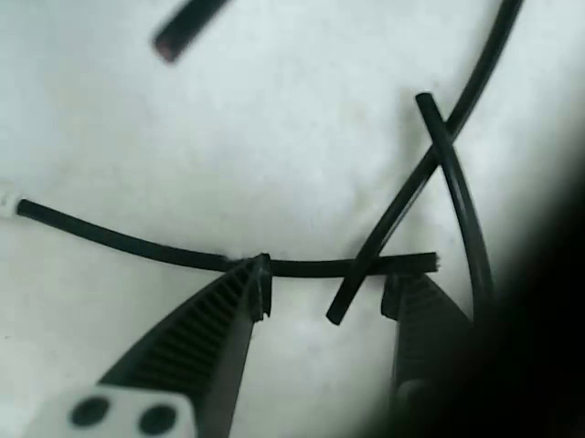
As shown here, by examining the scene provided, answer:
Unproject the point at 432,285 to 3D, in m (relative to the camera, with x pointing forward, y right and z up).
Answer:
(0.116, 0.041, -0.020)

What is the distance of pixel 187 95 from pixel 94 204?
53 millimetres

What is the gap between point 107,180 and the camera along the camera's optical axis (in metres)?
0.140

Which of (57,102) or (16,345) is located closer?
(57,102)

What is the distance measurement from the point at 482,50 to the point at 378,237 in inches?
2.20

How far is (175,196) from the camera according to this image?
0.136 metres

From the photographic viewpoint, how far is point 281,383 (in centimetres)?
15.2

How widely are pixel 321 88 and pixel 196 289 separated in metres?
0.080

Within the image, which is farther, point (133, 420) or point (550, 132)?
point (550, 132)

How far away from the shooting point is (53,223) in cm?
14.9

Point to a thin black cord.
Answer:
(138, 245)

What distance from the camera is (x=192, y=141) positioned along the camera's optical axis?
0.129 meters

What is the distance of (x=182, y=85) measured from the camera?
123 millimetres

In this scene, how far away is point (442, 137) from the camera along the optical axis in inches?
4.30

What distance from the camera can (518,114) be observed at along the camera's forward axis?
107 mm

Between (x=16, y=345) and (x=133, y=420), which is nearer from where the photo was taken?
(x=133, y=420)

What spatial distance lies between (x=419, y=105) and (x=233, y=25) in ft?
0.181

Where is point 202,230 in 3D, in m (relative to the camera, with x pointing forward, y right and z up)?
(0.138, -0.028, -0.006)
